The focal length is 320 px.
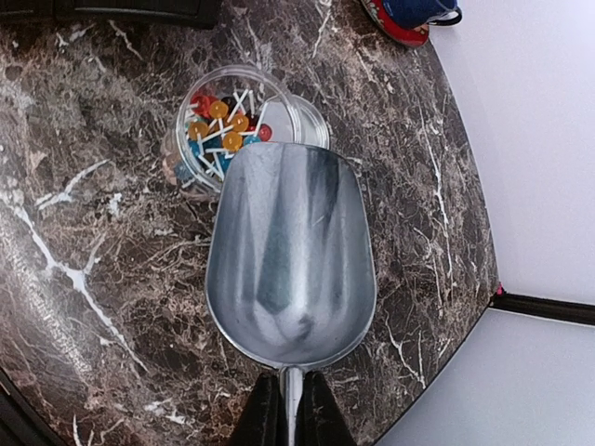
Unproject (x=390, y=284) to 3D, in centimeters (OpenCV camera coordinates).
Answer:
(13.0, 7.8, 38.8)

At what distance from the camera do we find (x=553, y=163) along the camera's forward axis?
0.400 metres

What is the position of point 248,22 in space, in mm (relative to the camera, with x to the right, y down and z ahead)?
(-42, -211, 288)

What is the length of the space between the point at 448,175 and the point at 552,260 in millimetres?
300

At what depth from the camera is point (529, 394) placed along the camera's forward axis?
380mm

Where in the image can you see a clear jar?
(314,113)

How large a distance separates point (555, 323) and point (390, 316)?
43.6cm

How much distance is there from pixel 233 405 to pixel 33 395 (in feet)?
0.642

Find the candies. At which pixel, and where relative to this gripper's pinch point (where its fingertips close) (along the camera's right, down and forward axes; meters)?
(221, 125), offset (-0.050, -0.125, 0.133)

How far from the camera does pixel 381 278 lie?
1.248 ft

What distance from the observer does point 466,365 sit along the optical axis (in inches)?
20.30

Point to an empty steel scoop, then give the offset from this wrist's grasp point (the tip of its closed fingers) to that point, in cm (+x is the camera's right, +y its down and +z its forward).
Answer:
(288,251), offset (0.0, -4.0, 4.3)

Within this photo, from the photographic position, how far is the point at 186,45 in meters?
0.257

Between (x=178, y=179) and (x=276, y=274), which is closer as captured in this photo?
(x=276, y=274)

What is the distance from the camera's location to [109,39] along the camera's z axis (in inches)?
8.69

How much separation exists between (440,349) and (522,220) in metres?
0.294

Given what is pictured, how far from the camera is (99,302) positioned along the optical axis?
22.5cm

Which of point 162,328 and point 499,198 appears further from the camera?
point 499,198

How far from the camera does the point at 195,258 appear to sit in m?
0.268

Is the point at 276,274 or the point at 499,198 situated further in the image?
the point at 499,198
